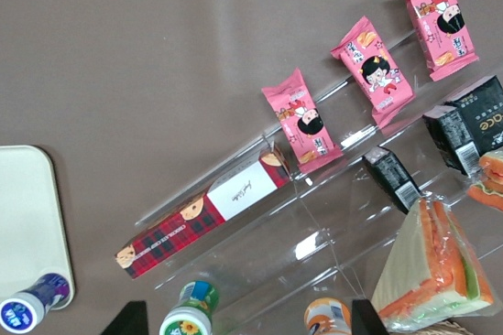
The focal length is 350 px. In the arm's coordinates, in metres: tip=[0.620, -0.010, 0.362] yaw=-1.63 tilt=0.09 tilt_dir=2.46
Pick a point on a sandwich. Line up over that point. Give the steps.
Sandwich: at (432, 282)
Spot straight below the gripper: (279, 184)
Gap right in the picture ≈ 0.130 m
Gap up in the picture ≈ -0.056 m
Picture right, in the arm's axes = (cos(yaw), sin(yaw)) = (cos(-1.63), sin(-1.63)) = (-0.059, -0.998)
Picture up, in the arm's axes = (-sin(yaw), cos(yaw)) = (0.998, -0.059)
Move = gap right × picture right + gap up × picture up = 0.130 × (-0.059, -0.998) + (-0.056) × (0.998, -0.059) = (-0.064, -0.126) m
Goal = tip + move = (0.620, -0.010) + (-0.064, -0.126) = (0.556, -0.136) m
Length of the move = √((-0.064)² + (-0.126)²) = 0.141 m
Lined up before moving (within 0.02 m)? 0.141 ≥ 0.02, so no
